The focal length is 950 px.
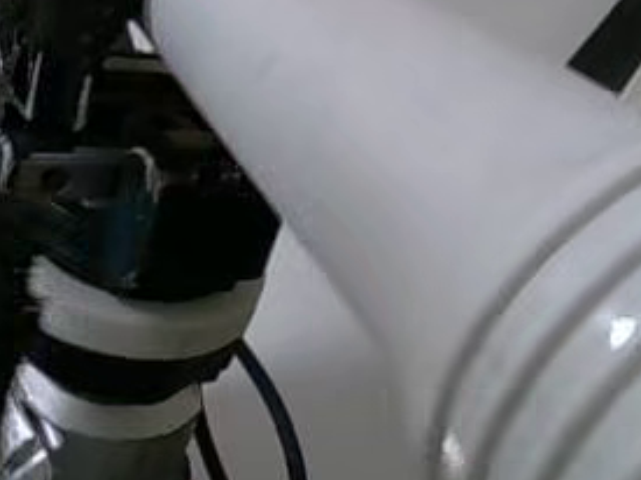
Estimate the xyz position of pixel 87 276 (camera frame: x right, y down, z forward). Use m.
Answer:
(-0.046, 0.007, 0.182)

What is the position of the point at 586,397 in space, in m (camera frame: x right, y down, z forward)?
(0.023, 0.014, 0.088)

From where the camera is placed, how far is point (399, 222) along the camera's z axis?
0.110 metres

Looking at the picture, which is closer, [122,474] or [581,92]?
[581,92]

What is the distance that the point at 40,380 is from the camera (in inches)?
7.98

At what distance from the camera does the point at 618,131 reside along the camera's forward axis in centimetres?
10.1

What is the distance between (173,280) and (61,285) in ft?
0.074

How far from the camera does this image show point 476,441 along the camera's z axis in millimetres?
96

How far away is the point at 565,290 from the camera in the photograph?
9.1 centimetres

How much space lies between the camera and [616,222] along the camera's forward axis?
92 millimetres

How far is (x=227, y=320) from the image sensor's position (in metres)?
0.199

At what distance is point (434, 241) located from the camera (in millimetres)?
105

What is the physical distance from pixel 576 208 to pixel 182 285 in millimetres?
107

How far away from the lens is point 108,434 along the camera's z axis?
0.704ft

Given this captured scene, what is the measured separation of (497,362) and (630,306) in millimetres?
13

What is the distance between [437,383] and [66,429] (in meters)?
0.135

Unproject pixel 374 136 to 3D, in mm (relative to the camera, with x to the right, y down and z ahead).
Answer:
(6, -13, 116)
